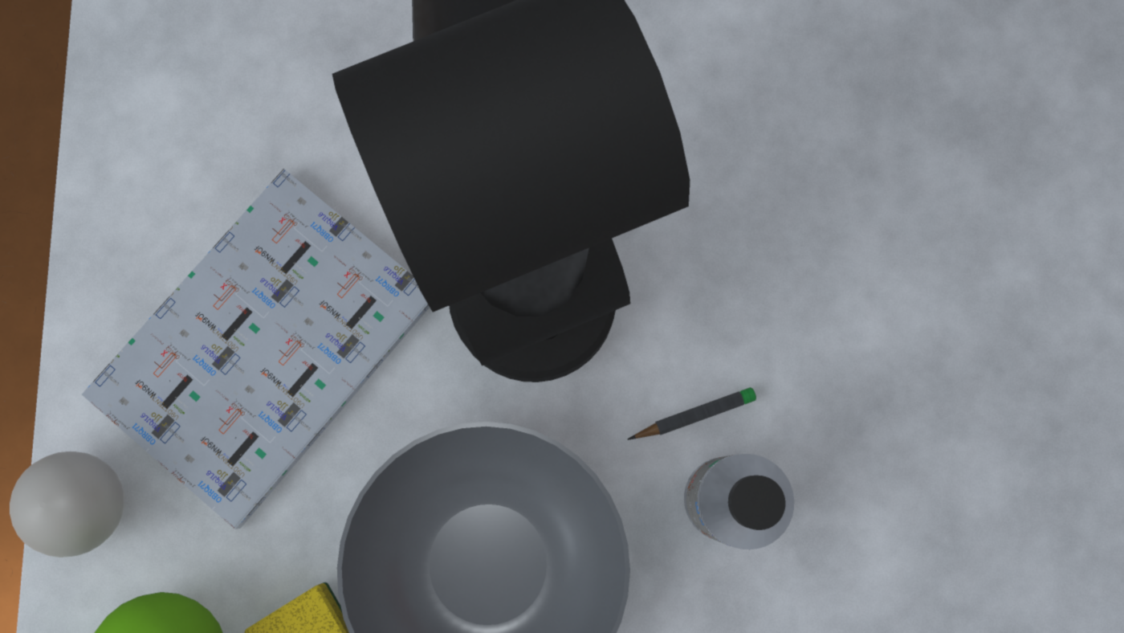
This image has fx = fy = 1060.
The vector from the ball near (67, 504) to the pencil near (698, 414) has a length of 15.8 in.
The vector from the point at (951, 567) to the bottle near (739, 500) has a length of 8.1 in.
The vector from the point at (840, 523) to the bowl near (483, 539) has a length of 9.3 in.
